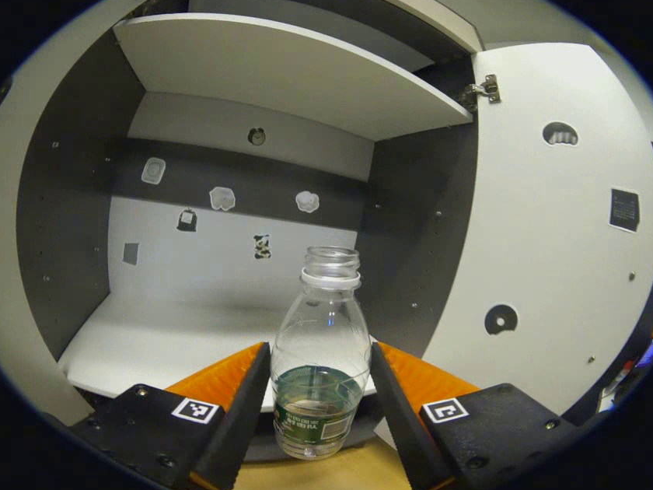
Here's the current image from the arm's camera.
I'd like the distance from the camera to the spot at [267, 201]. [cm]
The camera is 42.5 cm from the spot at [267, 201].
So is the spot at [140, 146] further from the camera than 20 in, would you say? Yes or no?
no
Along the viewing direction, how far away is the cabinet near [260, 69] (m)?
That's 0.245 m.
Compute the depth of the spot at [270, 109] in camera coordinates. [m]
I'd say 0.387 m.
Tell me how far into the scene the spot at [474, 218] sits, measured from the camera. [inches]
10.6 in from the camera.
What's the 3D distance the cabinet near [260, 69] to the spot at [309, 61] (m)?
roughly 0.076 m
